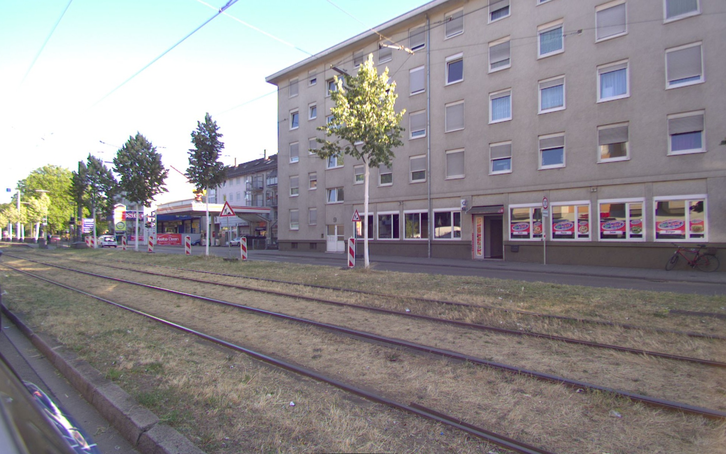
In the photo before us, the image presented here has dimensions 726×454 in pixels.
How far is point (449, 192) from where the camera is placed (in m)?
21.9

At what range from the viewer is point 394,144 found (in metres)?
12.0

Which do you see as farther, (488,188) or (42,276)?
(488,188)

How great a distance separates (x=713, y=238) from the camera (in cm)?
1464

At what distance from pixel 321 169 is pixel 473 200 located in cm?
1247

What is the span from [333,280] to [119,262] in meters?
15.0

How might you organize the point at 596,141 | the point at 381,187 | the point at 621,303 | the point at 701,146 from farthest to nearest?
1. the point at 381,187
2. the point at 596,141
3. the point at 701,146
4. the point at 621,303

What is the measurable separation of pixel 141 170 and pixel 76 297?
20.7 metres

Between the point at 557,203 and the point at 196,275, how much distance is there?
645 inches

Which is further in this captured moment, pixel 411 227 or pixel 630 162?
pixel 411 227

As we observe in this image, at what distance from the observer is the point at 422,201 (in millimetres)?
23104

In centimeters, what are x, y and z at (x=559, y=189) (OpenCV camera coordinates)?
(977, -168, 1823)

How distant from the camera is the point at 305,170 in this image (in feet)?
98.7

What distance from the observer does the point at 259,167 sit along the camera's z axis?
63066 mm

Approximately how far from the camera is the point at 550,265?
1749cm

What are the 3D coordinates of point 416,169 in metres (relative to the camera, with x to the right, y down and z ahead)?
(3.65, -3.42, 23.48)

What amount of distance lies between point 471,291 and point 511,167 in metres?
17.2

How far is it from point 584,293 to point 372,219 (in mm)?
18126

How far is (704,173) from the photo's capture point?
48.6 ft

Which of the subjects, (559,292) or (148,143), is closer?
(559,292)

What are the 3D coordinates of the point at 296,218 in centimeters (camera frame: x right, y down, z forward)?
(-497, -61, 3082)

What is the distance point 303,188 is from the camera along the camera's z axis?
3019cm

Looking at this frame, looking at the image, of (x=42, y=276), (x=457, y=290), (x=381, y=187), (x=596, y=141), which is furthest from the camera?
(x=381, y=187)
